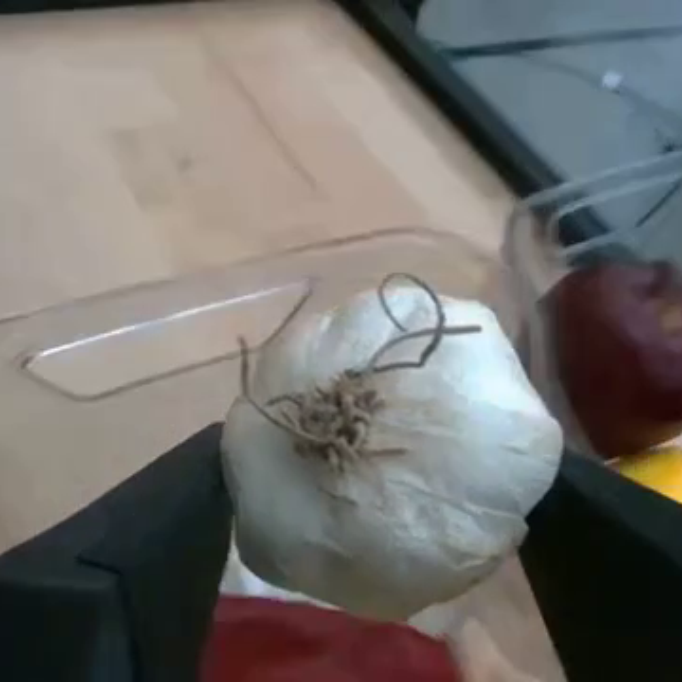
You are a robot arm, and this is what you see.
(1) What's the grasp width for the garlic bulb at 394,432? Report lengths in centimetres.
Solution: The width across the garlic bulb at 394,432 works out to 5.0 centimetres.
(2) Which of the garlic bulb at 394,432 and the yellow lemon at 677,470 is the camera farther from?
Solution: In terms of distance to the camera, between the garlic bulb at 394,432 and the yellow lemon at 677,470 the larger belongs to the yellow lemon.
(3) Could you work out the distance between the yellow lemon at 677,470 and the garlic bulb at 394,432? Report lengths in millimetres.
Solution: The segment joining the yellow lemon at 677,470 and the garlic bulb at 394,432 has a length of 176 millimetres.
